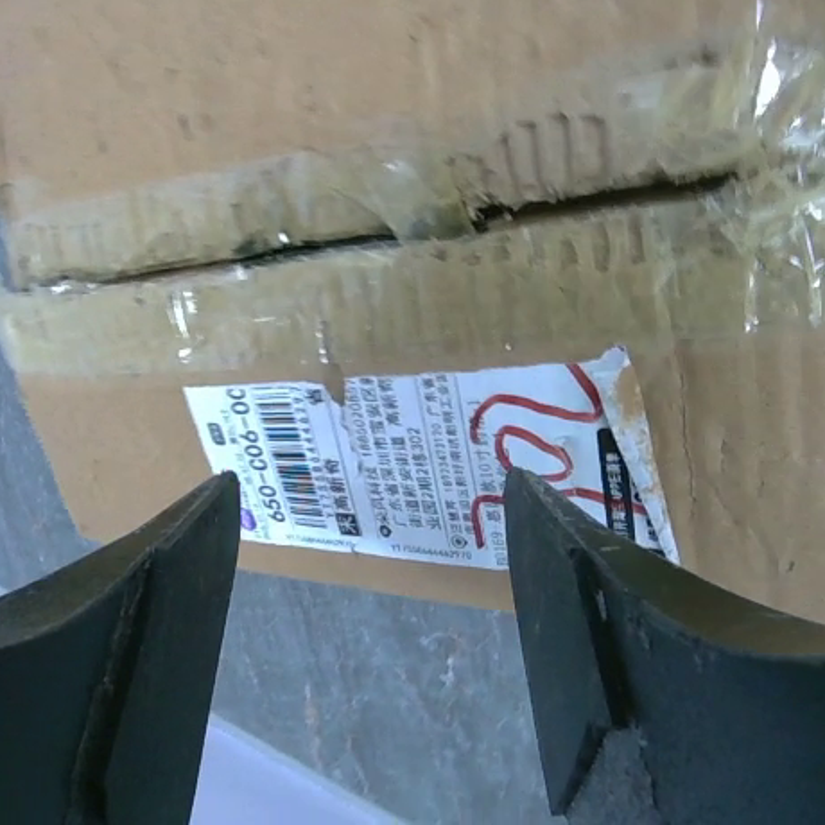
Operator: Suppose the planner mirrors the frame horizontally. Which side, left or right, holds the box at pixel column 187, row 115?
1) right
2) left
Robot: 1
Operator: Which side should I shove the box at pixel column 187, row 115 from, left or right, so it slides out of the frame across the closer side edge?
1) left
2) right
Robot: 2
